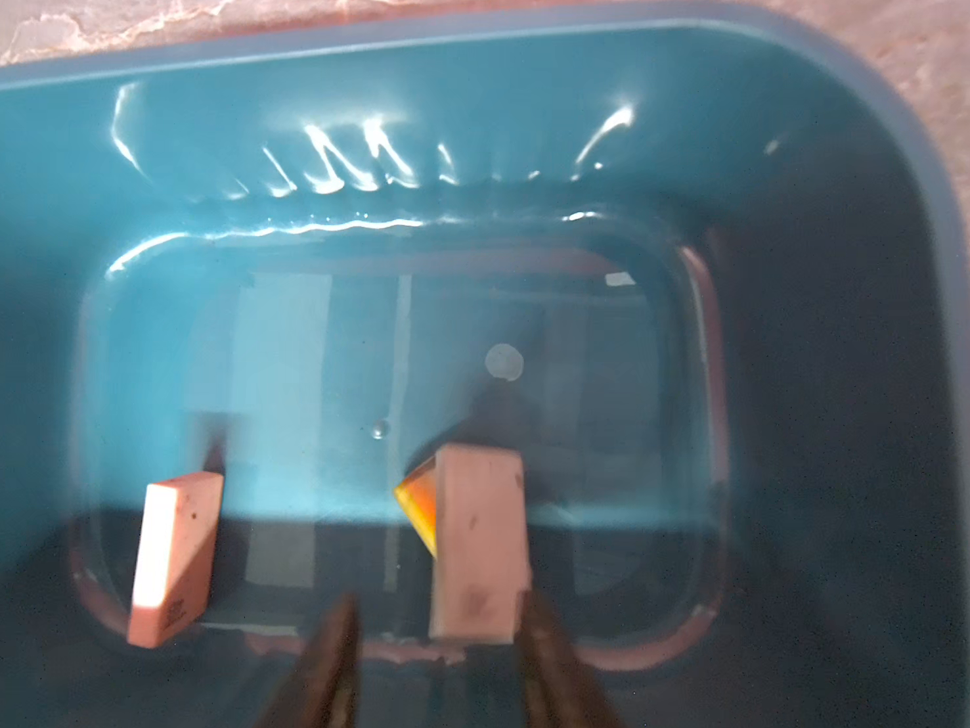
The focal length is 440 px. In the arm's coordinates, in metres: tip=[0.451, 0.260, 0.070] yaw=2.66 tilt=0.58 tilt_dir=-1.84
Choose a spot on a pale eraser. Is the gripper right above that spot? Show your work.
Pale eraser: at (488, 603)
Going straight down, the gripper lands at: (450, 590)
Offset right in the picture ≈ 0.009 m
Offset up in the picture ≈ -0.003 m
Picture right, in the arm's axes = (cos(yaw), sin(yaw)) = (cos(2.66), sin(2.66)) = (-0.886, 0.463)
Picture up, in the arm's axes = (-sin(yaw), cos(yaw)) = (-0.463, -0.886)
Move = offset right × picture right + offset up × picture up = 0.009 × (-0.886, 0.463) + (-0.003) × (-0.463, -0.886) = (-0.007, 0.007) m
Target = tip + move = (0.451, 0.260) + (-0.007, 0.007) = (0.444, 0.267) m
Distance to move = √((-0.007)² + 0.007²) = 0.010 m
Lined up (within 0.02 m)? 0.010 < 0.02, so yes
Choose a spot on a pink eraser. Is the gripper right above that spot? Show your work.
Pink eraser: at (181, 502)
Going straight down, the gripper lands at: (450, 590)
Offset right in the picture ≈ -0.085 m
Offset up in the picture ≈ 0.015 m
Picture right, in the arm's axes = (cos(yaw), sin(yaw)) = (cos(2.66), sin(2.66)) = (-0.886, 0.463)
Picture up, in the arm's axes = (-sin(yaw), cos(yaw)) = (-0.463, -0.886)
Move = offset right × picture right + offset up × picture up = -0.085 × (-0.886, 0.463) + 0.015 × (-0.463, -0.886) = (0.068, -0.053) m
Target = tip + move = (0.451, 0.260) + (0.068, -0.053) = (0.519, 0.207) m
Distance to move = √(0.068² + (-0.053)²) = 0.086 m
Lined up (within 0.02 m)? 0.086 ≥ 0.02, so no
